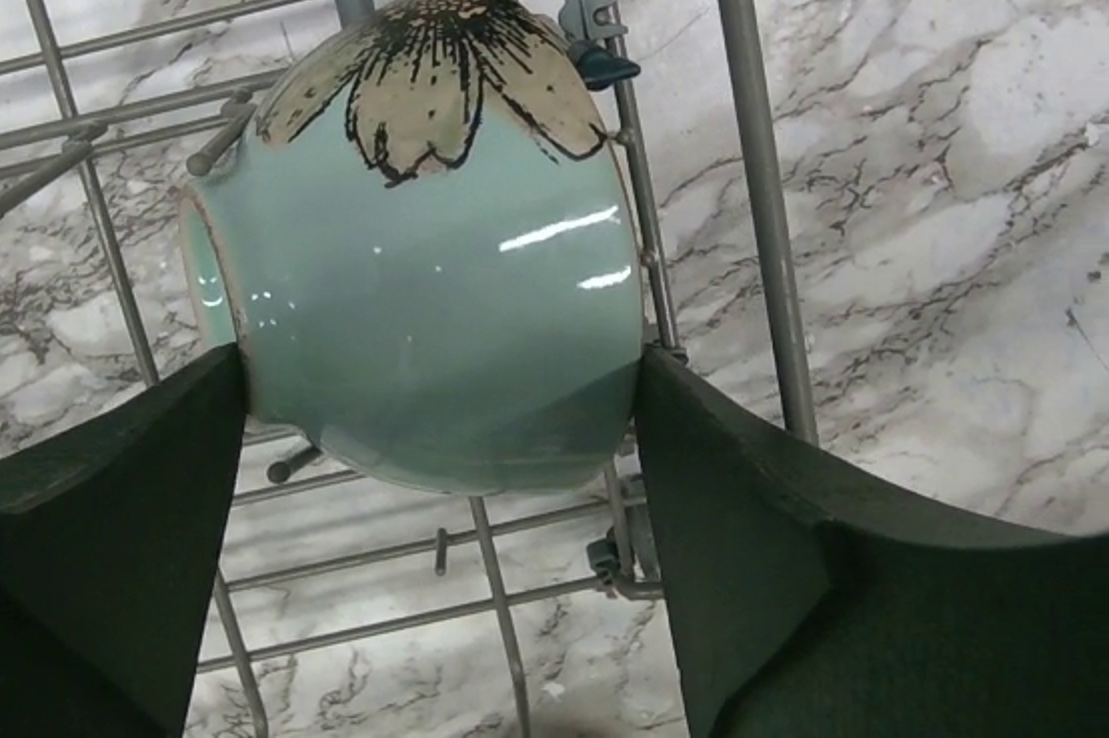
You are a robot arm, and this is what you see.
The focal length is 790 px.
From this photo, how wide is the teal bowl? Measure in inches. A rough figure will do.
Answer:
3 in
